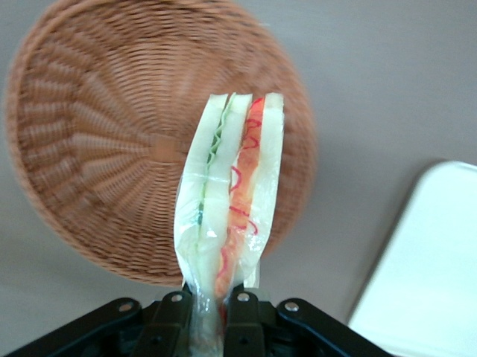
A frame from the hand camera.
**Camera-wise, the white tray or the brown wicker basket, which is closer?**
The brown wicker basket

